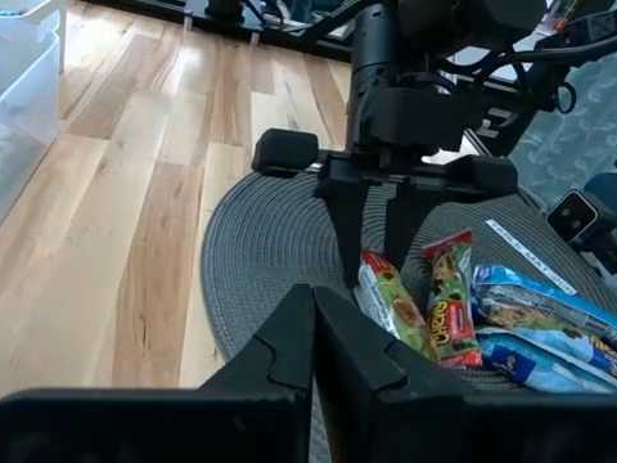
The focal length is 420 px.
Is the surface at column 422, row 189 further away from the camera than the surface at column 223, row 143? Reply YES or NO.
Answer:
NO
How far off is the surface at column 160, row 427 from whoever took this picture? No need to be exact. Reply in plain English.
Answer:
The estimated depth of the surface at column 160, row 427 from the camera is 3 cm.
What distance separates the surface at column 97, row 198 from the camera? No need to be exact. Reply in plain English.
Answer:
The z-distance from the camera to the surface at column 97, row 198 is 31 cm.
